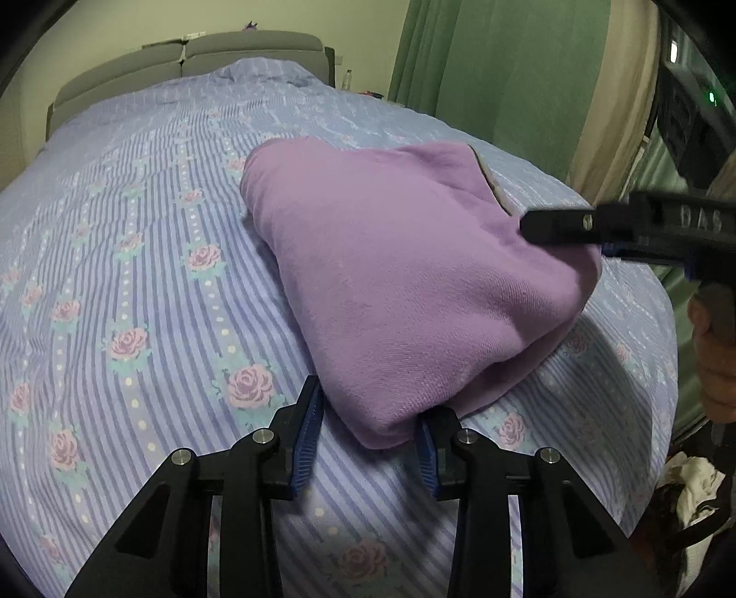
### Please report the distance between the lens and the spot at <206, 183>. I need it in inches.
7.6 inches

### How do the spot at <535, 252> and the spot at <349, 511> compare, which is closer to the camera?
the spot at <349, 511>

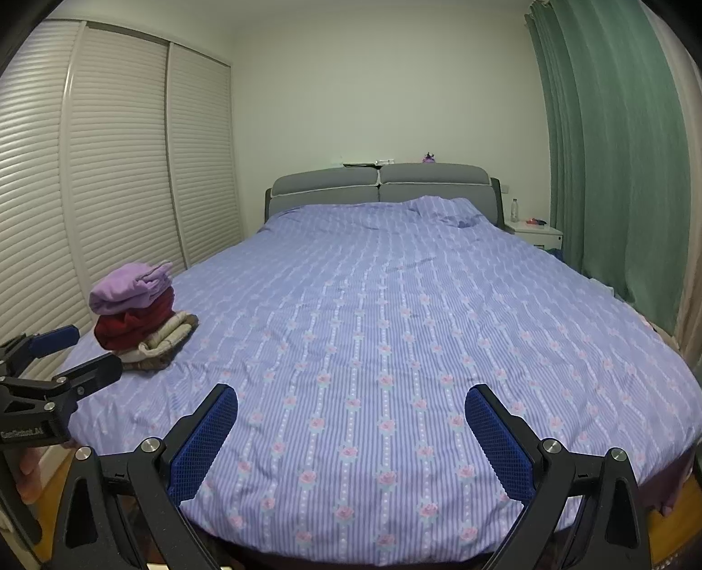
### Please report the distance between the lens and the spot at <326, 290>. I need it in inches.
28.1 inches

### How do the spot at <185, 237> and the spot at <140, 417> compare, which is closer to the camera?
the spot at <140, 417>

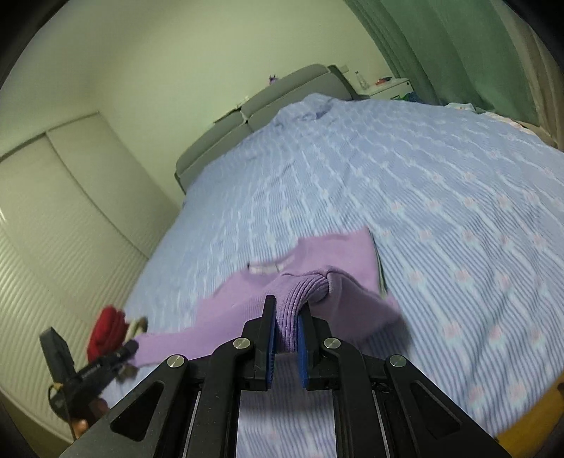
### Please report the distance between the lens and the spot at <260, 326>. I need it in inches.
3.5 inches

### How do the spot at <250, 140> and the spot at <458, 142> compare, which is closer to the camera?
the spot at <458, 142>

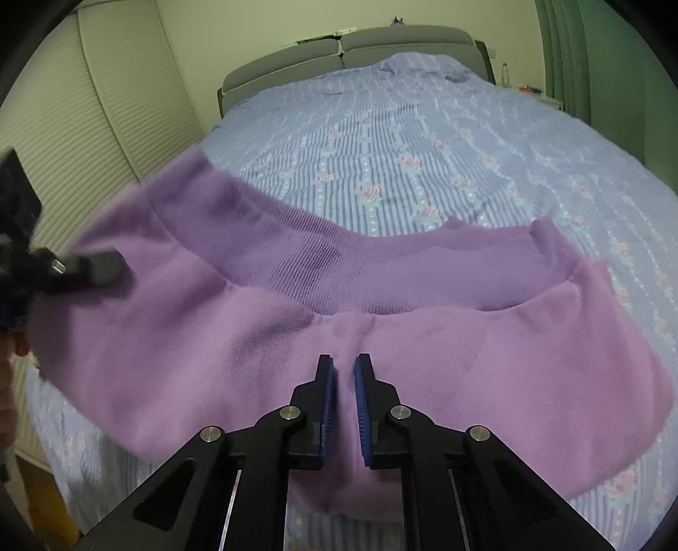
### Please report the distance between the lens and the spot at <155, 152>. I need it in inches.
49.6 inches

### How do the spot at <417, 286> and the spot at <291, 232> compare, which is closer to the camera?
the spot at <417, 286>

